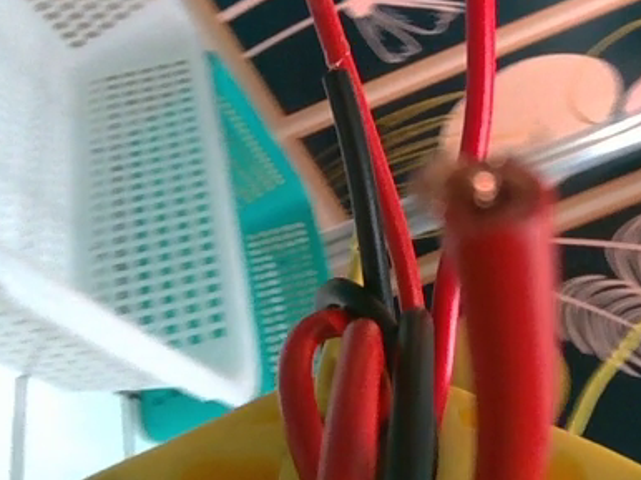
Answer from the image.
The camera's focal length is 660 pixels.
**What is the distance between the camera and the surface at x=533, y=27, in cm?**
72.4

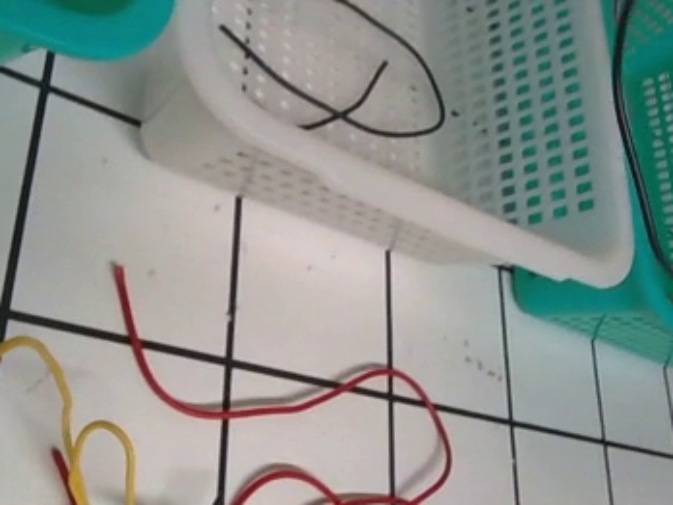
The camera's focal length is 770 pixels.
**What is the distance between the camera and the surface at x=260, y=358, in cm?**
34.8

